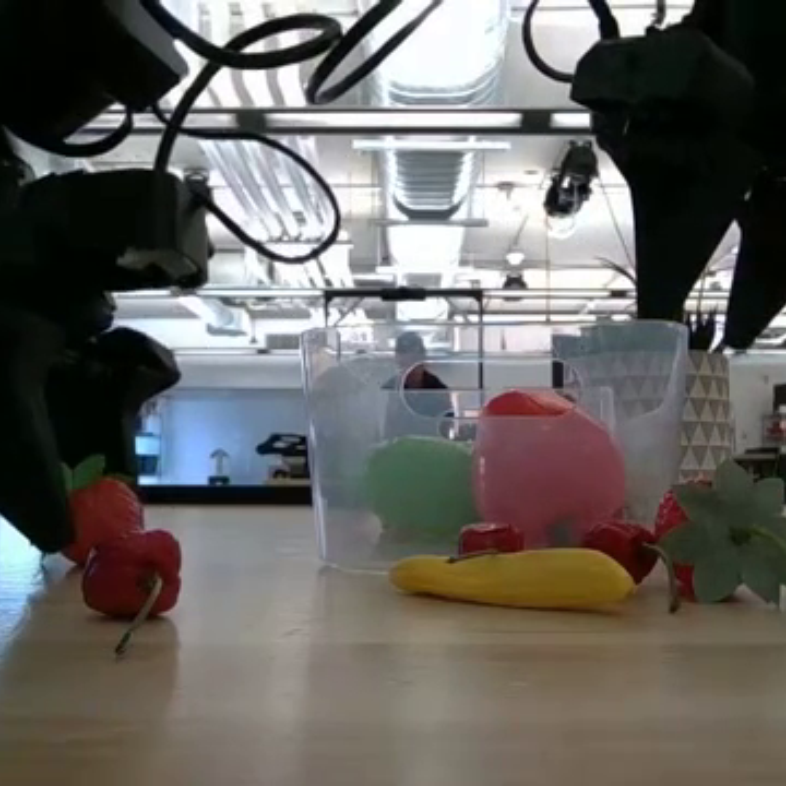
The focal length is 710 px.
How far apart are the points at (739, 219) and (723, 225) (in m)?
0.092
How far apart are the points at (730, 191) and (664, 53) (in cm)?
5.5
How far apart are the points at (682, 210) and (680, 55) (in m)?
0.064
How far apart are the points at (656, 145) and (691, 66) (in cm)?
3.8
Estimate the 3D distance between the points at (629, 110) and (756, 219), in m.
0.131
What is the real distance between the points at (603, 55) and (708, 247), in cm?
8.1
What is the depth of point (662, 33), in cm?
23.8
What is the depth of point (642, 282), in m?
0.295
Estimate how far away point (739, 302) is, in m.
0.341
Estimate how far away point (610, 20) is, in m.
0.315
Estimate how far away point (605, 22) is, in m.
0.317
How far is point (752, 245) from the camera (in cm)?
34.1
